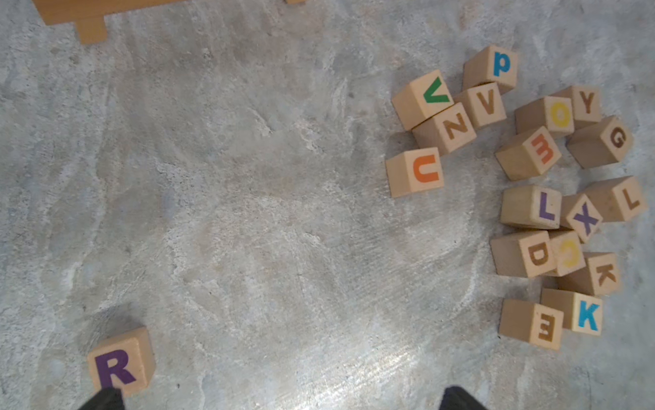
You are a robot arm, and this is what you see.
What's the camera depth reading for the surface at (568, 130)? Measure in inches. 12.5
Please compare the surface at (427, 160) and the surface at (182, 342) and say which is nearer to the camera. surface at (182, 342)
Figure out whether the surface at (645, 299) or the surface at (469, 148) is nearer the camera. surface at (469, 148)
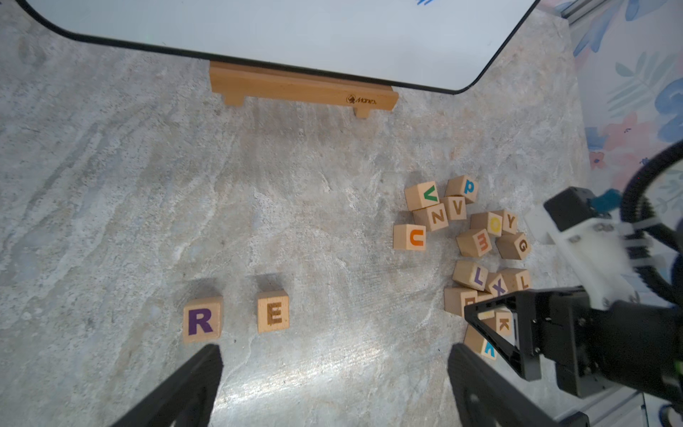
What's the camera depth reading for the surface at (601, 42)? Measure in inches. 20.3
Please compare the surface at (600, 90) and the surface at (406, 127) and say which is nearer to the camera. surface at (406, 127)
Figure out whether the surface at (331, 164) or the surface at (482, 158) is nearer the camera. surface at (331, 164)
